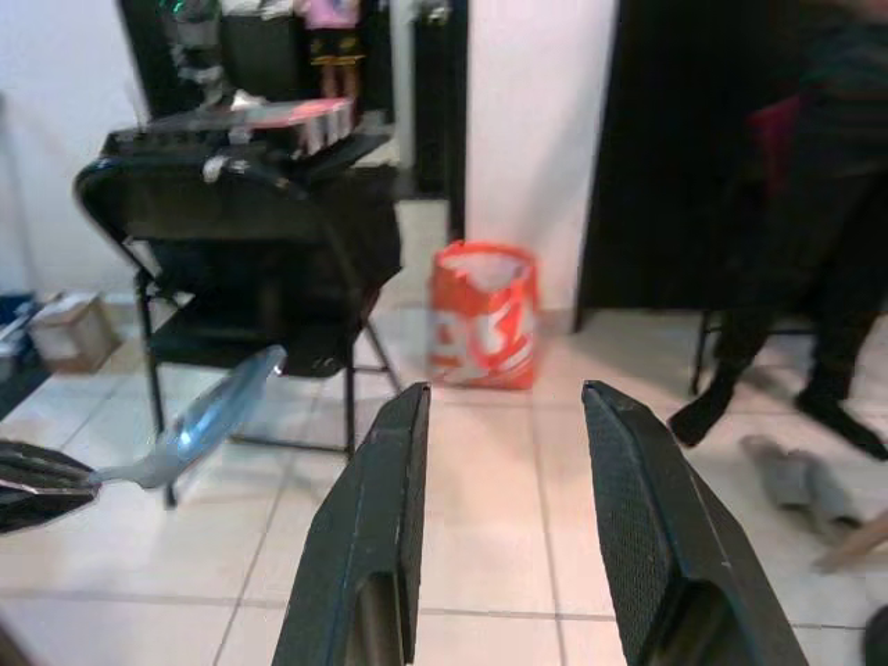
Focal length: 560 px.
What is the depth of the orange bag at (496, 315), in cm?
130.3
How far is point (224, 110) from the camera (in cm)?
96.5
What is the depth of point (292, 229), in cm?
84.5
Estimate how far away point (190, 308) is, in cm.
96.2
